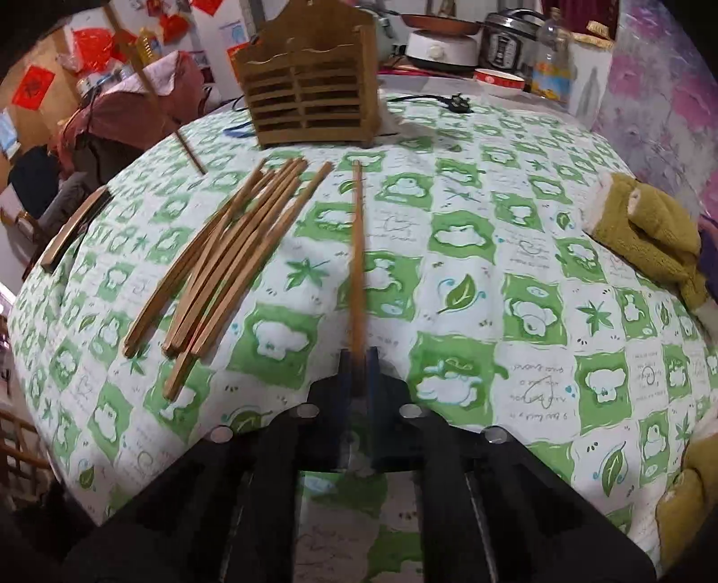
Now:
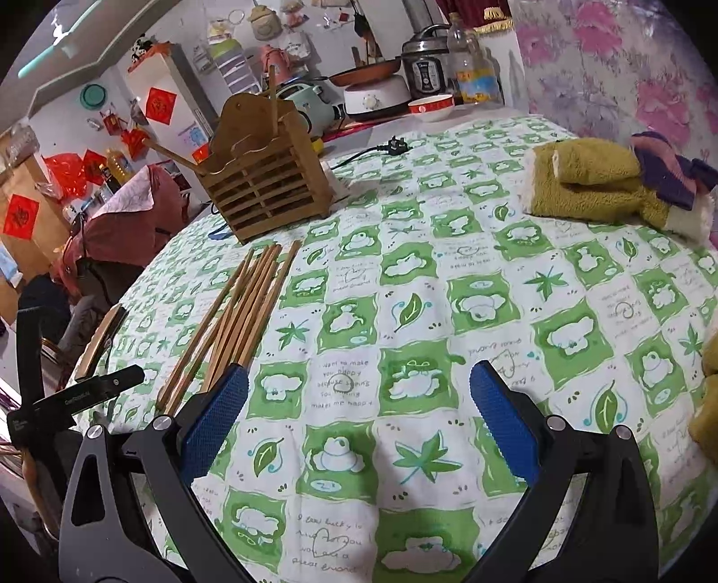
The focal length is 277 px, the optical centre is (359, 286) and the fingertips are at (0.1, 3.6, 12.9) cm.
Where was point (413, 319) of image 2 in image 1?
[462, 307]
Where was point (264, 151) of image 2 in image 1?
[325, 54]
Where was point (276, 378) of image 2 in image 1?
[275, 327]
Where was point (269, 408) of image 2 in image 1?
[259, 366]
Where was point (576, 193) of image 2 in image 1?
[639, 239]
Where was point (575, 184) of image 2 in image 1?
[641, 230]
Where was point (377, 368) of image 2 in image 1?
[409, 355]
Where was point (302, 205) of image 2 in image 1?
[345, 126]
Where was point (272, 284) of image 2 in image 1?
[290, 204]
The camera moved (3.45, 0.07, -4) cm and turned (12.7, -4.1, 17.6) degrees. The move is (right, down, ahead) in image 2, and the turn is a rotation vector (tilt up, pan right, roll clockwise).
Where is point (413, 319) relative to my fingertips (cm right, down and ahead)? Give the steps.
In image 1: (462, 307)
Lens distortion: small
With the camera's turn undone = (462, 307) rotated by (-12.7, 4.1, -17.6) degrees = (500, 333)
Disparity in x = 500 - 413 = 87 px
Pixels from centre = 500 - 359 = 141 px
Depth = (focal length · move right - pixels from centre · move ahead) / disparity = (277 · 3.45 - 141 · (-4)) / 87 = (955.65 - (-564)) / 87 = 1519.65 / 87 = 17.5 cm
Right of the camera = (x - centre x) · depth / focal length = (413 - 359) · 17.5 / 277 = 3.4 cm
Down from the camera = (y - centre y) · depth / focal length = (319 - 286) · 17.5 / 277 = 2.1 cm
From the fingertips = (right, down, depth) - fingertips = (3.4, 2.1, 17.5) - (0.1, 3.6, 12.9) = (3.3, -1.5, 4.6) cm
Would the fingertips close on that exact spot? no
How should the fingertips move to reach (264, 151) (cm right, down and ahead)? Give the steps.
In image 1: (325, 54)
Lens distortion: too large to triangulate
Depth ≈ 27.9 cm
Right of the camera ≈ -11.0 cm
Down from the camera ≈ -15.7 cm
From the fingertips = (right, down, depth) - fingertips = (-11.0, -15.7, 27.9) - (0.1, 3.6, 12.9) = (-11.1, -19.3, 15.0) cm
Would the fingertips close on that exact spot? no
